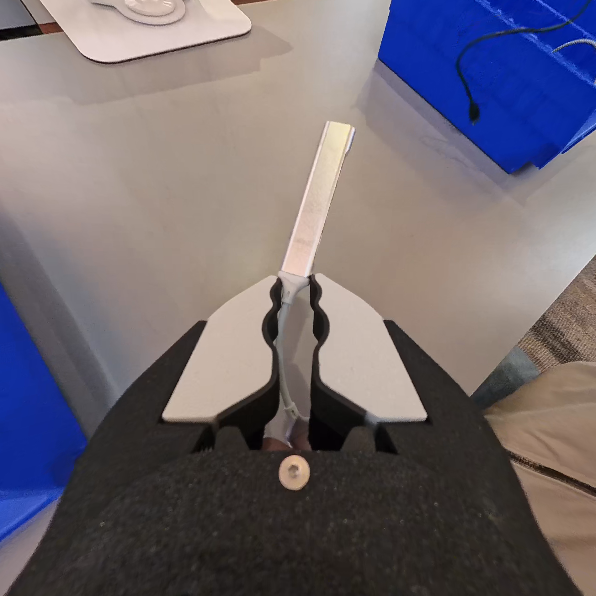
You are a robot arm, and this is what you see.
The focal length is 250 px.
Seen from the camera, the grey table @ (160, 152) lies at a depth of twenty-six centimetres.
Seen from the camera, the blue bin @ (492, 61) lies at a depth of twenty-eight centimetres.
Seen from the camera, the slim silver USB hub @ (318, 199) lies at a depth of thirteen centimetres.
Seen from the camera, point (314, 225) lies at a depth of thirteen centimetres.
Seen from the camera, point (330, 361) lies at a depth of eight centimetres.
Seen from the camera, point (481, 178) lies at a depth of thirty-two centimetres.
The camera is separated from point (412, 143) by thirty-two centimetres.
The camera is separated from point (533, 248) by twenty-nine centimetres.
